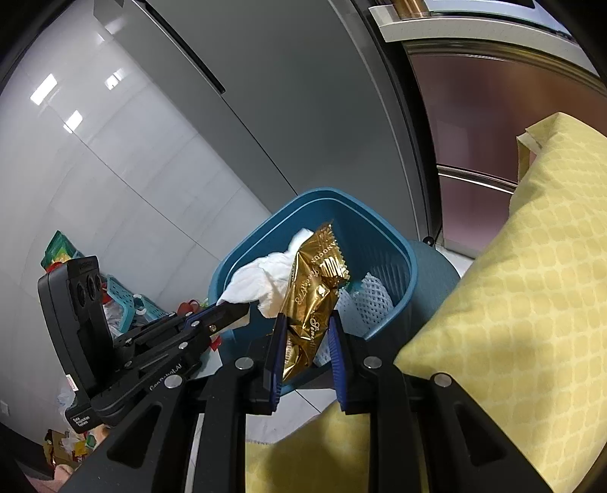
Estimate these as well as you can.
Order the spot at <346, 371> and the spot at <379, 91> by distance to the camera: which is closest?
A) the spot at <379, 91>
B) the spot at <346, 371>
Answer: B) the spot at <346, 371>
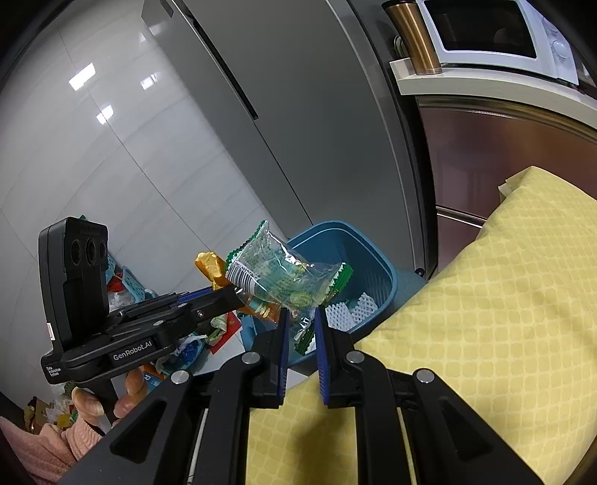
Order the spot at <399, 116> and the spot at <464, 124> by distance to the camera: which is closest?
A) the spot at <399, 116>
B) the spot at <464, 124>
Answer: B) the spot at <464, 124>
